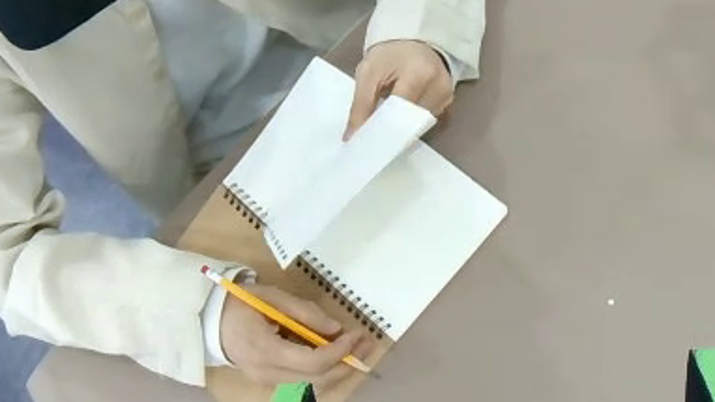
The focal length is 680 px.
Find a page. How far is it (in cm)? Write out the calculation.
Location: (343, 154)
Edges: (274, 242), (418, 107)
Apparent span = √((418 − 274)² + (242 − 107)²) = 197 px
Physical span ≈ 15.1 cm
Distance from the camera = focal length × physical span / apparent span = 680 × 15.1 / 197 = 52.1 cm
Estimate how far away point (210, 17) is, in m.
0.624
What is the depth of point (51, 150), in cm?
161.1
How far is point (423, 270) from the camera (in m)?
0.543
